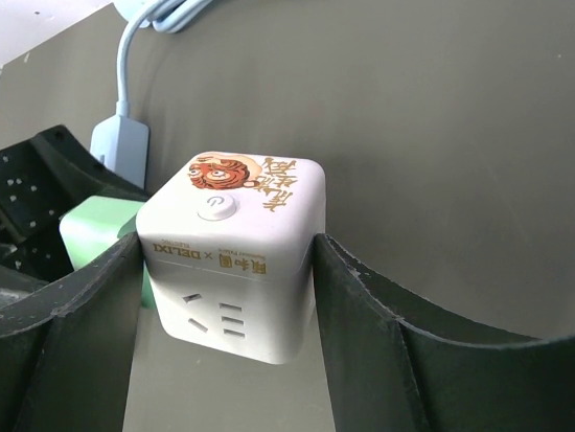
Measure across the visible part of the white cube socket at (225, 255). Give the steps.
Real span ≈ 7.4 cm
Edge pixels: (213, 348), (240, 153)
Apparent span = sqrt((240 - 213)^2 + (348 - 153)^2) = 197 px
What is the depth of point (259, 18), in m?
0.25
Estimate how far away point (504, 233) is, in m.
0.14
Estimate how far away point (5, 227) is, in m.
0.22
